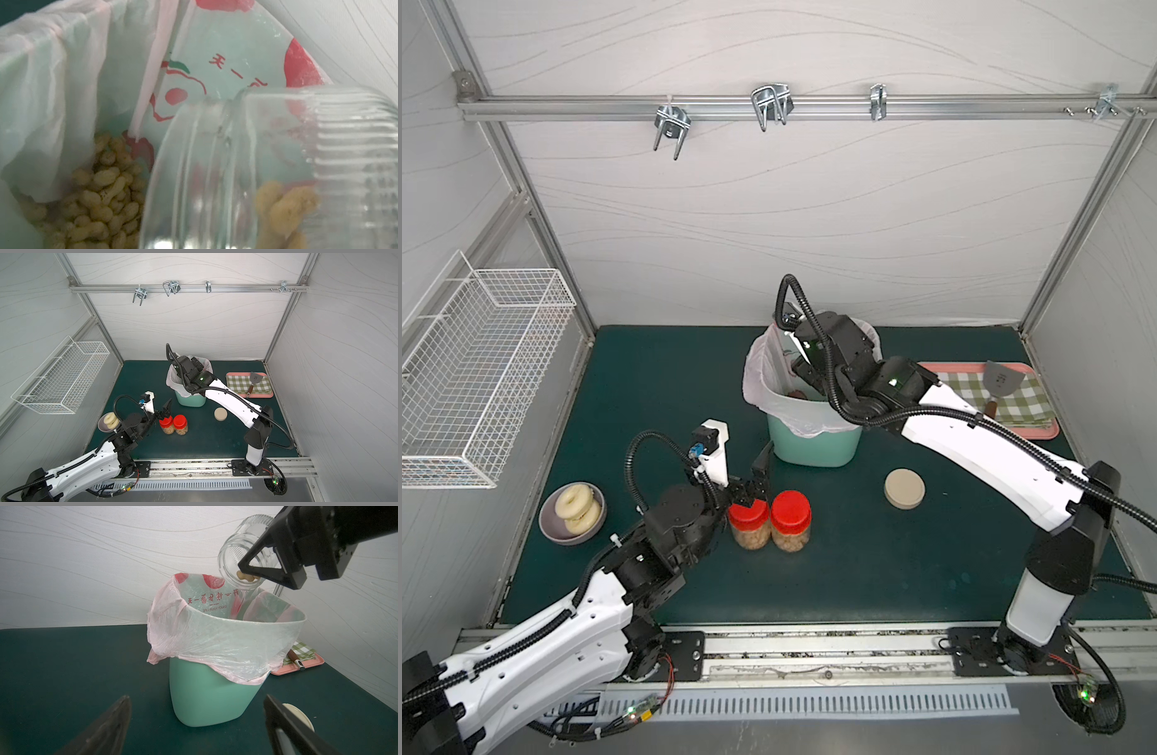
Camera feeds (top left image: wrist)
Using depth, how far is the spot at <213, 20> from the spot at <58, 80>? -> Roughly 9.9 cm.
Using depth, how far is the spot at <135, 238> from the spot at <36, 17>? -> Roughly 23.0 cm.
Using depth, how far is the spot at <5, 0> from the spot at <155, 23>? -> Roughly 29.8 cm.
